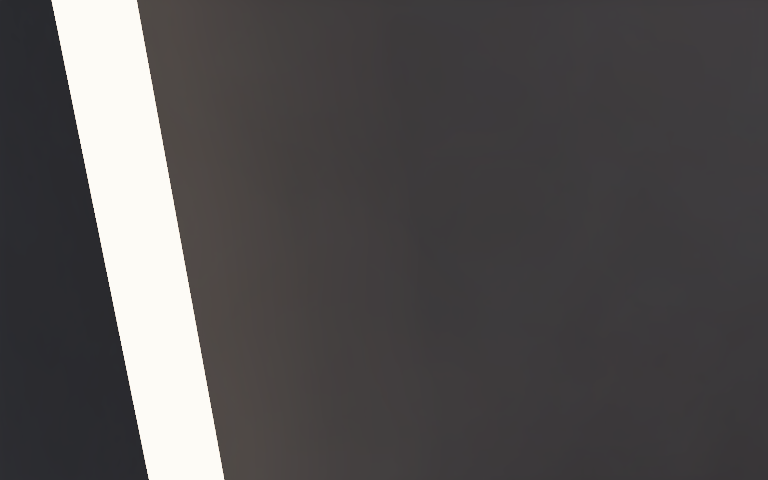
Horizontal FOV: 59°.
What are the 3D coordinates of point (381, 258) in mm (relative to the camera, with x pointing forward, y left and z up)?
(1158, 4, -31)

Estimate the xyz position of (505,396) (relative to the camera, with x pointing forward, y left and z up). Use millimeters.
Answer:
(1184, -211, -271)

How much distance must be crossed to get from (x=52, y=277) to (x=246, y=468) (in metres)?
0.690

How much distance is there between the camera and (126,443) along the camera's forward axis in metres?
0.786

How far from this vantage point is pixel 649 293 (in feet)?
3.710

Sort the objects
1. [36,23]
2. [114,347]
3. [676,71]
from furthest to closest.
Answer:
[676,71]
[114,347]
[36,23]

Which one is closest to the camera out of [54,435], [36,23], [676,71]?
[54,435]

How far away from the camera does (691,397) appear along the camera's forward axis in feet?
3.796

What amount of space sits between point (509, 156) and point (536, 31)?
198 millimetres

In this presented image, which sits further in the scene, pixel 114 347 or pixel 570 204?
pixel 570 204

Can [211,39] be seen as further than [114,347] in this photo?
Yes

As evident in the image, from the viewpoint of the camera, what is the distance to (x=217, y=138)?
1.143 m

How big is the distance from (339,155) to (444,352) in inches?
15.03

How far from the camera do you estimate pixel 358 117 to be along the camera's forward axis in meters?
1.118

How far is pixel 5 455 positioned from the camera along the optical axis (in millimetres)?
584

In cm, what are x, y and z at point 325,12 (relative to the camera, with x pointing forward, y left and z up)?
(109.2, 9.4, 36.4)

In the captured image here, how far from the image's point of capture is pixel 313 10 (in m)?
1.093

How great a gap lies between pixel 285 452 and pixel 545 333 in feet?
1.681

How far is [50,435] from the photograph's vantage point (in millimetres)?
648

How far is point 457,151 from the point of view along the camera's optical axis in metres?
1.115

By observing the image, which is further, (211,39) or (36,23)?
(211,39)

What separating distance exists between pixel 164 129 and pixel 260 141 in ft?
0.541

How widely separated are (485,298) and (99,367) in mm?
634
